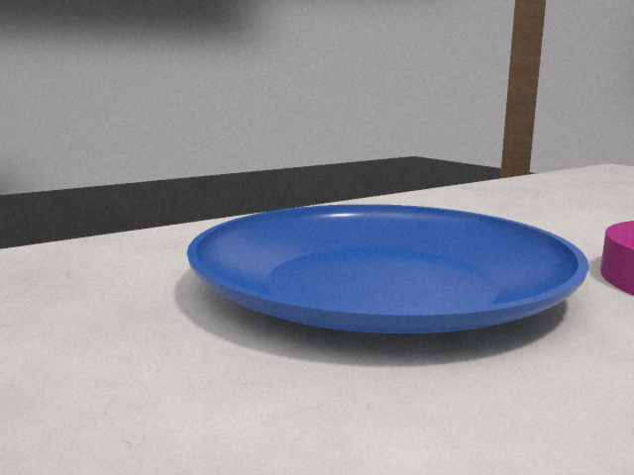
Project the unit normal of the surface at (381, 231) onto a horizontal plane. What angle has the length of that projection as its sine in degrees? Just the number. 24
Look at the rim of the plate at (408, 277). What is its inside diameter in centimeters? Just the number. 19.8
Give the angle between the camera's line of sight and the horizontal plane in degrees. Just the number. 15
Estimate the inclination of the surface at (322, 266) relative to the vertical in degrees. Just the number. 90
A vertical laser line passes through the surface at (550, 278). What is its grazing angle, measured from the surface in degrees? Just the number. 61
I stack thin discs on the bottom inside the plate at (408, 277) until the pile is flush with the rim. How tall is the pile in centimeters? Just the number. 2.2
